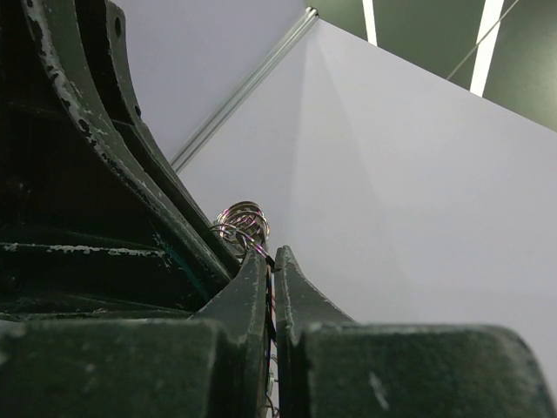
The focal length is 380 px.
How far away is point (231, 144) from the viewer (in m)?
1.01

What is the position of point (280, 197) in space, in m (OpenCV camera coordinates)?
(0.005, -0.028, 0.910)

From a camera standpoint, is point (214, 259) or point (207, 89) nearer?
point (214, 259)

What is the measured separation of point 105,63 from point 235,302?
9.6cm

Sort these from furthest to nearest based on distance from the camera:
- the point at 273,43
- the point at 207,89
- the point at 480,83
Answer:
the point at 480,83
the point at 273,43
the point at 207,89

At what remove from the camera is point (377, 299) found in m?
0.76

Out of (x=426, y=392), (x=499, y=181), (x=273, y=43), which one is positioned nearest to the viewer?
(x=426, y=392)

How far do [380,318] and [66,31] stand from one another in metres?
0.75

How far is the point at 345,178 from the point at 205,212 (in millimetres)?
364

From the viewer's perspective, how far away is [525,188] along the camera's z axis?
731 millimetres

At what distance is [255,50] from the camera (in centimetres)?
100.2

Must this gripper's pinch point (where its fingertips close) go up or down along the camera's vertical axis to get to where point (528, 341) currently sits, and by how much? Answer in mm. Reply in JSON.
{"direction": "down", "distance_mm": 214}

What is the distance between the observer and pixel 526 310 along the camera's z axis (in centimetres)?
66.7

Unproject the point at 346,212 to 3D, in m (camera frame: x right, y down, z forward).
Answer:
(0.152, 0.009, 0.841)

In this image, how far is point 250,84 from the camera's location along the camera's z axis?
3.398ft

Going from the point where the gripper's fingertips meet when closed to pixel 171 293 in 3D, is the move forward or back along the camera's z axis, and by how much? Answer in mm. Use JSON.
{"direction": "back", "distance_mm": 20}

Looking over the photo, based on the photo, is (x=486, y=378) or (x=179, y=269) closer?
(x=486, y=378)

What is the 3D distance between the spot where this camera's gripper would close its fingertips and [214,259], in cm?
2.5

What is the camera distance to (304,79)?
997 mm

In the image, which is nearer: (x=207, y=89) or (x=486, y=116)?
(x=486, y=116)

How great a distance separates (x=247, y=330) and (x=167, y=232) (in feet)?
0.20

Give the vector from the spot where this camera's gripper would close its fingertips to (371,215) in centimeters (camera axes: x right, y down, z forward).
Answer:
(20.4, -0.3, 67.1)

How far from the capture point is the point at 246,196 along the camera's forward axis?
943mm

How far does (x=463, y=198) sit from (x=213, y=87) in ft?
2.15

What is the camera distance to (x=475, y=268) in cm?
71.8

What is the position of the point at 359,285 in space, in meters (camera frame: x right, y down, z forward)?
(0.169, 0.158, 0.781)

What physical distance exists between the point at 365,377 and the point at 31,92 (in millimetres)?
110
